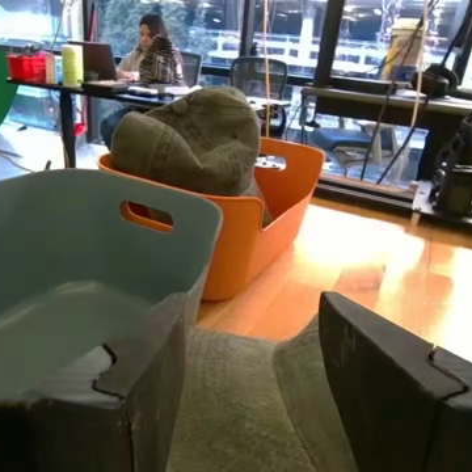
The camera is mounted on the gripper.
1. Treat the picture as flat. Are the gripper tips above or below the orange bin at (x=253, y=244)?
Below
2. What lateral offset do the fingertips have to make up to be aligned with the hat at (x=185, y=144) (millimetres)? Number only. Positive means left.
44
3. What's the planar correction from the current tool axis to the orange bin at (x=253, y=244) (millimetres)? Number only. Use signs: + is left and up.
[-25, -92]
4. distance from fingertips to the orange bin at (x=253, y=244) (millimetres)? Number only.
311
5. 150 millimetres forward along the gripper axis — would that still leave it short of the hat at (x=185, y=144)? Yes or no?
Yes
